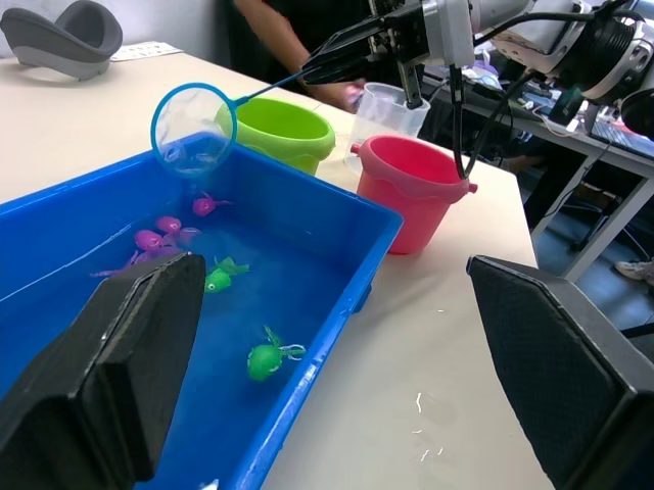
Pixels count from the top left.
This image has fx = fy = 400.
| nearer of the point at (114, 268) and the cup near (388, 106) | The point at (114, 268) |
